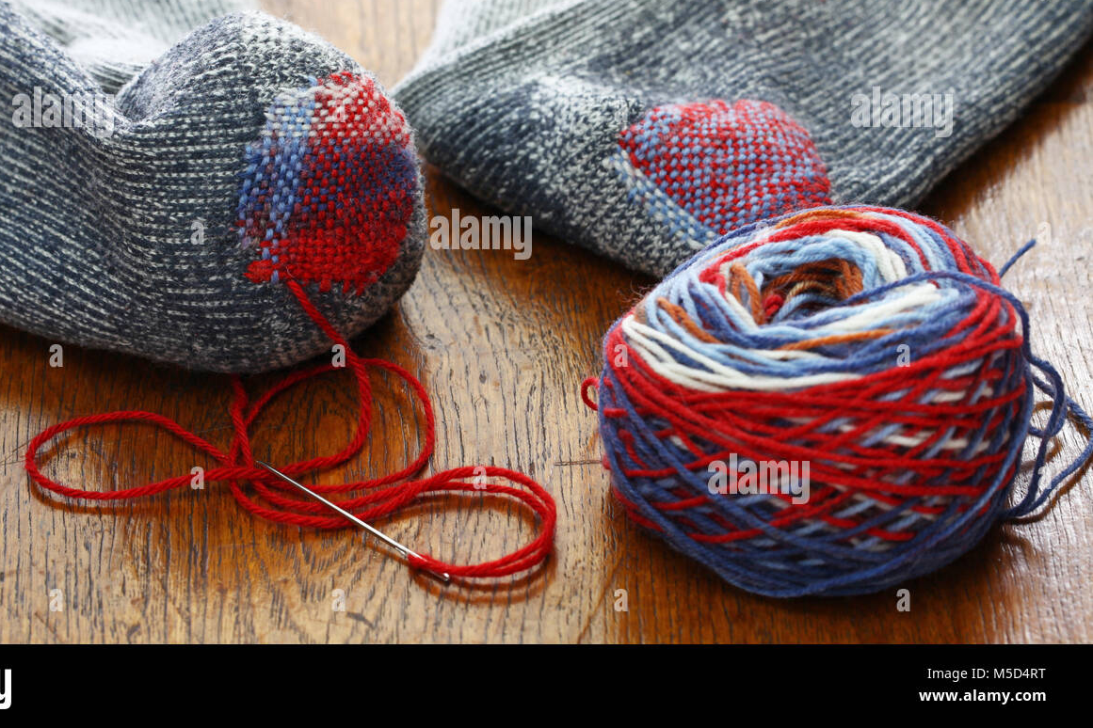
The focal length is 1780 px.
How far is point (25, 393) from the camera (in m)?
0.408
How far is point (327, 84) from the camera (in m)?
0.384
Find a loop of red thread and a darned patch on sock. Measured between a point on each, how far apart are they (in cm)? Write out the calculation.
Loop of red thread: at (301, 507), depth ≈ 38.3 cm
Darned patch on sock: at (327, 185), depth ≈ 38.1 cm
Offset across the image ≈ 6.9 cm
Depth offset = 38.3 - 38.1 = 0.2 cm
Straight-line distance = √(offset across the image² + depth offset²) = √(6.9² + 0.2²) = 6.9 cm
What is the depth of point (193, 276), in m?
0.384
